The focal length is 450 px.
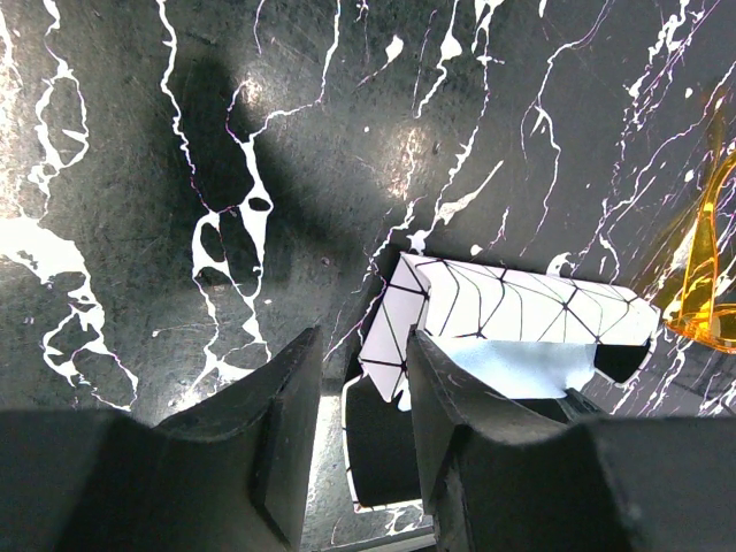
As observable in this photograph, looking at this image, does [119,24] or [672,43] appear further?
[672,43]

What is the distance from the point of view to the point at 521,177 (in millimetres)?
188

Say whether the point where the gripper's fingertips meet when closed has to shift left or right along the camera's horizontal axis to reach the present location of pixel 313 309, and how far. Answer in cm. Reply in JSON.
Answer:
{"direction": "left", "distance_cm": 2.0}

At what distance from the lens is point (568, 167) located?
0.197m

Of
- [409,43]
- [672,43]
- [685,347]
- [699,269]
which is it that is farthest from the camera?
[685,347]

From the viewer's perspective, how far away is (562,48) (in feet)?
0.548

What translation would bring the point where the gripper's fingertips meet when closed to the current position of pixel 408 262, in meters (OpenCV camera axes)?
(0.017, -0.026, 0.022)

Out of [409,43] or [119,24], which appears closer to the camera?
[119,24]

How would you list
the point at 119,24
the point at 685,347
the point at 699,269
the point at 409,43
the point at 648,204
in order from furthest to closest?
the point at 685,347 → the point at 699,269 → the point at 648,204 → the point at 409,43 → the point at 119,24

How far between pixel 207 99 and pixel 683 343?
358 millimetres

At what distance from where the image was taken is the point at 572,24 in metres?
0.164

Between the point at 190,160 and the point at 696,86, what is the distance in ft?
0.739

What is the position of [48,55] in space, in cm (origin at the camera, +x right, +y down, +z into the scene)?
(-7.8, -5.5, 10.8)

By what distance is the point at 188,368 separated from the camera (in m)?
0.165

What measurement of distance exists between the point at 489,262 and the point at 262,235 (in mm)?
105

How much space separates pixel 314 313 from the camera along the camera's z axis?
177 mm

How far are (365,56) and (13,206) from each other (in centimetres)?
10.8

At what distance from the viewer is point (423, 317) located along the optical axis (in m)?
0.159

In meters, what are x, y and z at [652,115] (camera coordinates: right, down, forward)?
(0.130, -0.076, 0.204)

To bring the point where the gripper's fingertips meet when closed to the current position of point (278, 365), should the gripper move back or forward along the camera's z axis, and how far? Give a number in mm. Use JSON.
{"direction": "back", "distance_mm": 42}

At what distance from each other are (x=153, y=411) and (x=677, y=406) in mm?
413

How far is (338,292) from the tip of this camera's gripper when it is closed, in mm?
33

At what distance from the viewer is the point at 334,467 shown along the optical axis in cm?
22.8

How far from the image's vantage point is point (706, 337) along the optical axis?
0.275 metres

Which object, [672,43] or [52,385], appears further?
[672,43]

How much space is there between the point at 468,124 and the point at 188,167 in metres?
0.100

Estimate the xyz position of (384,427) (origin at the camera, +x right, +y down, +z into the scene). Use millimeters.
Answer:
(7, 68, 208)
